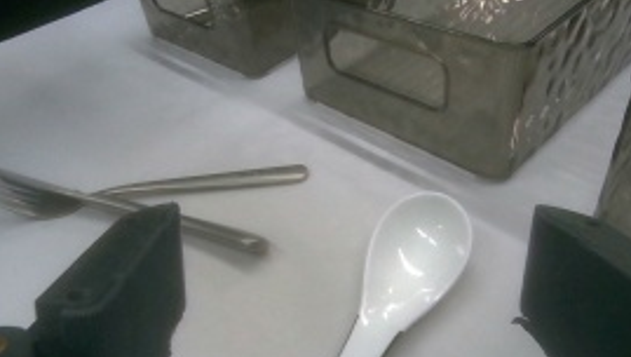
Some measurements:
Tell me which of the surface at x=12, y=247 and the surface at x=463, y=8 is more distant from the lens. -> the surface at x=463, y=8
Which is nearest the camera out of the surface at x=625, y=224 and the surface at x=106, y=355? -> the surface at x=106, y=355
camera distance: the white spoon seen at x=385, y=294 less than the surface at x=104, y=104? -> yes
In this picture, how far from the camera is the surface at x=252, y=301, in millimetres? A rough figure will do. -> ~226mm
Estimate how far from the lens the surface at x=186, y=12 is. In millimetres, please. A rough figure will do. -> ~392mm
I want to know how far the surface at x=106, y=355 is from the white spoon seen at x=385, y=294. In millimetres, please. A rough figure will do. -> ~166mm
Find the distance between the surface at x=252, y=301 and the surface at x=104, y=104. In millimetres, please. A rough figure will do. -> ~226mm
